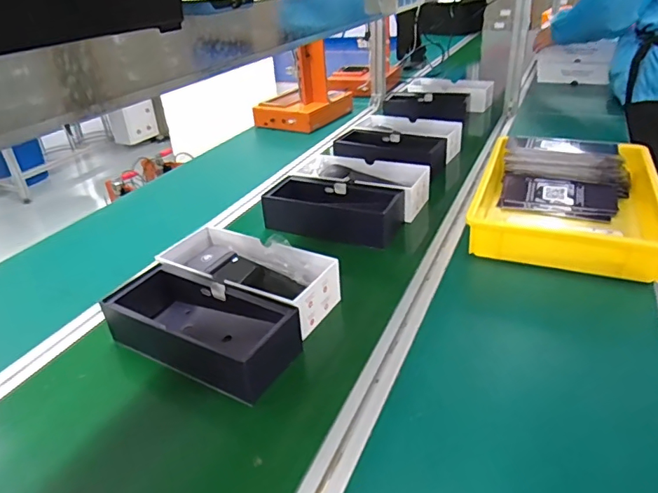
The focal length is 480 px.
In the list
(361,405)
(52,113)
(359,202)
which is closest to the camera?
(52,113)

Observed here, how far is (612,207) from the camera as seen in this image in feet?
2.92

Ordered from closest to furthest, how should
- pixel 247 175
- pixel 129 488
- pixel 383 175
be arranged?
1. pixel 129 488
2. pixel 383 175
3. pixel 247 175

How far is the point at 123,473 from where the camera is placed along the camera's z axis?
665mm

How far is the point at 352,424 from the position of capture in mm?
540

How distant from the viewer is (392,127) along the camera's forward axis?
1295 millimetres

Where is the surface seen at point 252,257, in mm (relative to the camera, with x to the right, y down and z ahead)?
(-124, 17, 782)

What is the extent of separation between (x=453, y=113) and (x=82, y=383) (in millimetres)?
1268

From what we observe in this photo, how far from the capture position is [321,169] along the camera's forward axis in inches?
41.06

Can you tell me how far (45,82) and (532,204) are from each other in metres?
0.84

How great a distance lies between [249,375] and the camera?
0.56 meters

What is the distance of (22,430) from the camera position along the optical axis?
0.59 m

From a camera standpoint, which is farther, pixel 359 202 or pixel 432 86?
pixel 432 86

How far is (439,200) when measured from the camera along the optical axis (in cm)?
118.7

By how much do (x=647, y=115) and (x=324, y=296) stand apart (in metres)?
1.30

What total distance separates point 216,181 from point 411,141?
24.37 inches

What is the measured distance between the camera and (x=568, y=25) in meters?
1.48

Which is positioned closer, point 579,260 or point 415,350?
point 415,350

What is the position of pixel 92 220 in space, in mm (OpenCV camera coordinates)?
(-639, -69, 1303)

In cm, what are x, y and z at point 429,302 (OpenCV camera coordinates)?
(14.2, 8.0, 68.6)

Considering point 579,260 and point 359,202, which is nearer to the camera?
point 579,260

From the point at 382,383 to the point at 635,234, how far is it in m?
0.58

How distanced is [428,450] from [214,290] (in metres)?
0.35
